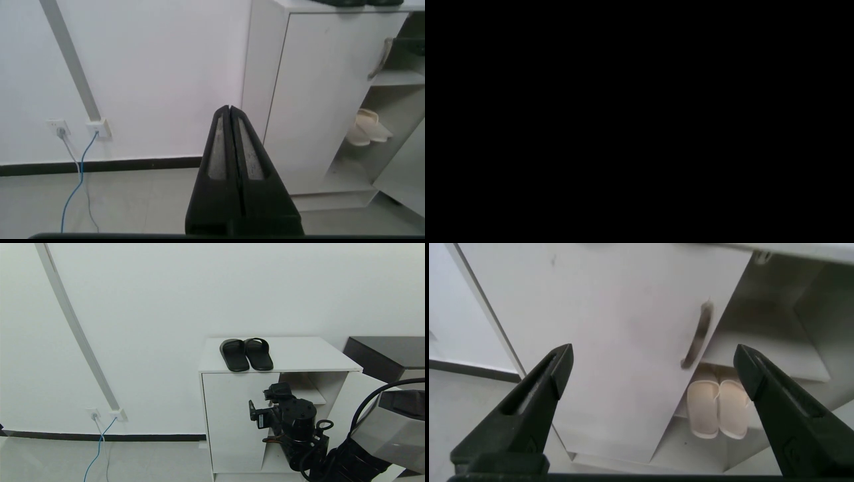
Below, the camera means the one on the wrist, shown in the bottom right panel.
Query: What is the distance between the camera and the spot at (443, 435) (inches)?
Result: The depth is 29.0 inches.
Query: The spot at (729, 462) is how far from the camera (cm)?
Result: It's 61.2 centimeters away.
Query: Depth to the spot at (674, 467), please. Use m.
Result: I'd say 0.599 meters.
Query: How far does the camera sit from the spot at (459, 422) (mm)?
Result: Maybe 764 millimeters.
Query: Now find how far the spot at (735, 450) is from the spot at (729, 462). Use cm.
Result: It comes to 4.0 centimeters.
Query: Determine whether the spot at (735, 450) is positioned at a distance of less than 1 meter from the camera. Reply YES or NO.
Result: YES
